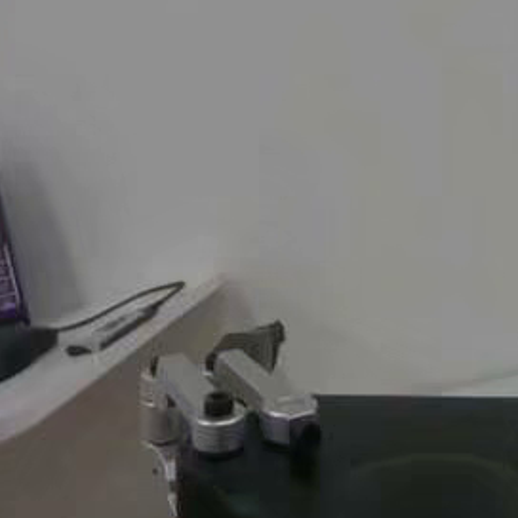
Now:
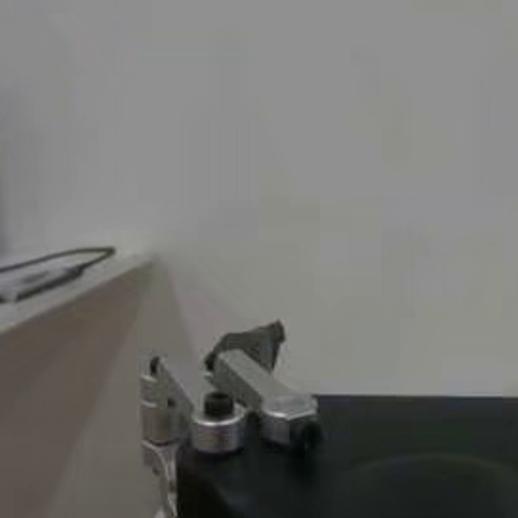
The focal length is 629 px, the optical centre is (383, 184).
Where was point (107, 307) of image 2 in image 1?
[191, 339]
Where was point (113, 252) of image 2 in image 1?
[183, 285]
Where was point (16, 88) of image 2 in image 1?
[63, 148]
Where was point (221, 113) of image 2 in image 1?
[258, 129]
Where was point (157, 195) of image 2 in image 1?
[214, 222]
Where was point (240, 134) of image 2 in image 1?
[281, 145]
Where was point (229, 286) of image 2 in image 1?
[302, 296]
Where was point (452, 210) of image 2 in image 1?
[505, 176]
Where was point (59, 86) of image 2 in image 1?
[102, 137]
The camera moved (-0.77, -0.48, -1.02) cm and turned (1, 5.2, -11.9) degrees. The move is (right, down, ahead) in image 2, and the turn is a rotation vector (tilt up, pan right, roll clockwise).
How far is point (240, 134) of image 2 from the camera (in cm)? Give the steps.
Match in image 1: (281, 145)
Lens distortion: small
Without the rotation = (281, 145) rotated by (-1, -5.2, 11.9) degrees = (231, 129)
Shift in x = 231 - 240 = -9 px, too small to triangulate
Depth by eye ≈ 71.3 cm
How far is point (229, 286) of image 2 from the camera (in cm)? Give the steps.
Match in image 1: (302, 296)
Lens distortion: small
Without the rotation = (302, 296) rotated by (-1, -5.2, 11.9) degrees = (220, 284)
Shift in x = 220 - 229 = -9 px, too small to triangulate
Depth by eye ≈ 73.2 cm
